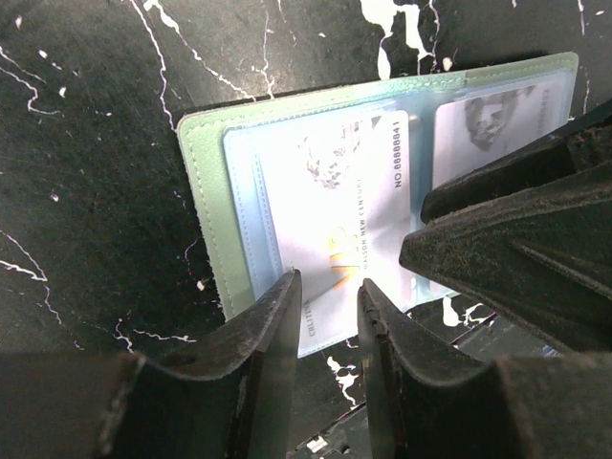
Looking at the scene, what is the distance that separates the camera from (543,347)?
0.875 feet

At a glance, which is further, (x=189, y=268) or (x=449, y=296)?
(x=449, y=296)

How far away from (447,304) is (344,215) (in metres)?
0.092

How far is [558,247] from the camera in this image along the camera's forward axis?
105 mm

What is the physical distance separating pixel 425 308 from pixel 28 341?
16.1 cm

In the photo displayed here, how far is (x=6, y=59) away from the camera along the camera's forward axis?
104mm

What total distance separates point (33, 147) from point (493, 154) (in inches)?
6.12

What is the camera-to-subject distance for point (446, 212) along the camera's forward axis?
0.154 meters

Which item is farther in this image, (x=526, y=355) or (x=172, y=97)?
(x=526, y=355)

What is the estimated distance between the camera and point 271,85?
12.9 cm

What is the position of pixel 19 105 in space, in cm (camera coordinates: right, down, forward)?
(-7.2, -3.1, 10.9)

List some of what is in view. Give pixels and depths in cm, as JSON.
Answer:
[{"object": "card holder", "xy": [205, 192], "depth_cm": 13.4}, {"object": "pale printed card", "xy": [345, 206], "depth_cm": 15.1}]

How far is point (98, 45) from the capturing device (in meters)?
0.109

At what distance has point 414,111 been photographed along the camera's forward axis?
0.479 ft

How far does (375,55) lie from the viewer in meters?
0.138

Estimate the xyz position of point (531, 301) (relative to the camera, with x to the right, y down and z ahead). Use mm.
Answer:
(67, 21, 118)

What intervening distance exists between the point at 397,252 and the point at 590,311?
73 millimetres
